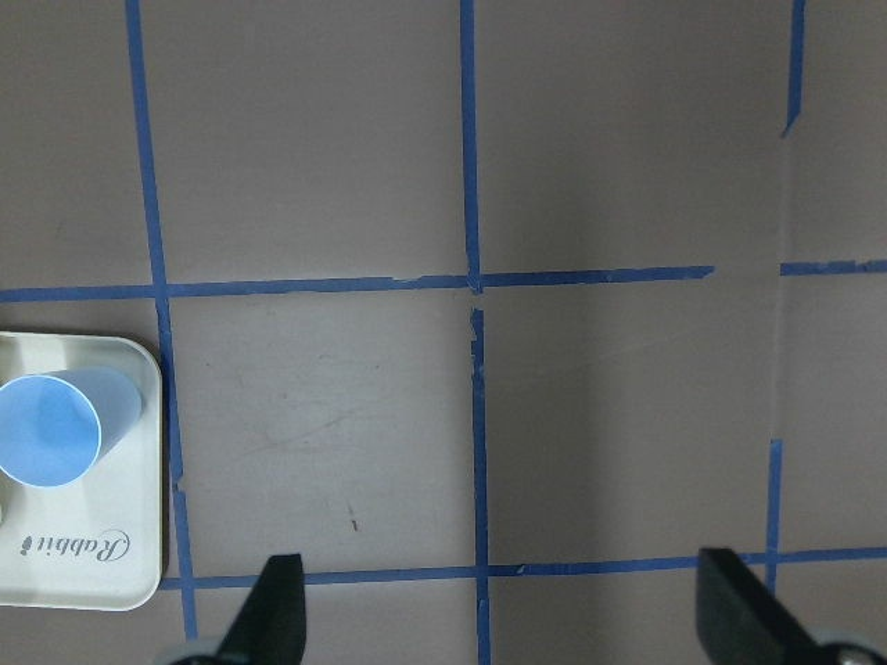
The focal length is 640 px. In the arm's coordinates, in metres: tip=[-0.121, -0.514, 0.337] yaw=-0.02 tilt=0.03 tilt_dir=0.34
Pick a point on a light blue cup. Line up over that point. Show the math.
Light blue cup: pixel (63, 419)
Going straight down, the gripper lands at: (452, 363)
Offset right in the image ~ -0.296 m
Offset up in the image ~ -0.033 m
Image right, in the arm's axes = (cos(yaw), sin(yaw)) = (cos(-0.02), sin(-0.02)) = (1.000, -0.020)
Image up, in the arm's axes = (-sin(yaw), cos(yaw)) = (0.020, 1.000)
Move = offset right * image right + offset up * image up = -0.296 * (1.000, -0.020) + (-0.033) * (0.020, 1.000) = (-0.297, -0.027) m
New position = tip + move = (-0.121, -0.514) + (-0.297, -0.027) = (-0.418, -0.541) m
Distance to move = sqrt((-0.297)**2 + (-0.027)**2) = 0.298 m
Lined up before the move (within 0.02 m)? 0.298 >= 0.02, so no
